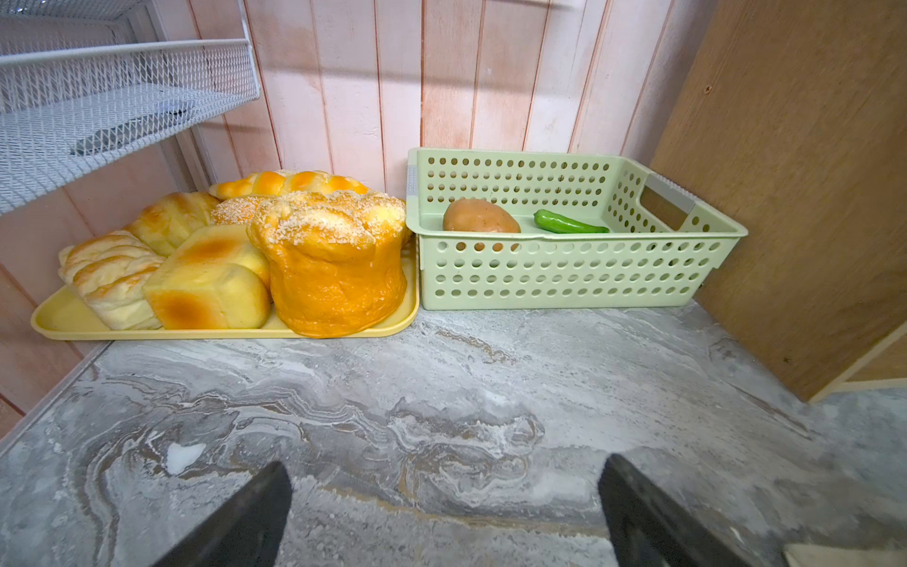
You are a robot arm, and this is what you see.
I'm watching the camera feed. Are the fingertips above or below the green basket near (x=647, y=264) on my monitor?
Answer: In the camera image, the fingertips are below the green basket near (x=647, y=264).
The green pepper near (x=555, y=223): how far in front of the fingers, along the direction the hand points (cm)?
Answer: Something like 34.2cm.
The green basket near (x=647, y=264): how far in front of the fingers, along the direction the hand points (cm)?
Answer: Something like 19.8cm.
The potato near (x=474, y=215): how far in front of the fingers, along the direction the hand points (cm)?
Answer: Something like 27.8cm.
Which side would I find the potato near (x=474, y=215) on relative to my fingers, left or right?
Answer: Right, judging by the image.
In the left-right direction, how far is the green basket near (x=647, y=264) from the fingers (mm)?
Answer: Estimate: 185mm right.
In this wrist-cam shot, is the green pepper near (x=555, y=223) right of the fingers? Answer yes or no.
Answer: yes
